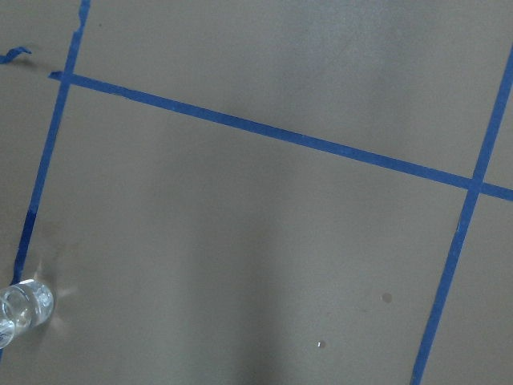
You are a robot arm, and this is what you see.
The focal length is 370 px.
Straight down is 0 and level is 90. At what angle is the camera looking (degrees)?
5
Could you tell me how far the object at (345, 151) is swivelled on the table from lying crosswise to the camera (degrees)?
15
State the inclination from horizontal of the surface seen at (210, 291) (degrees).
0
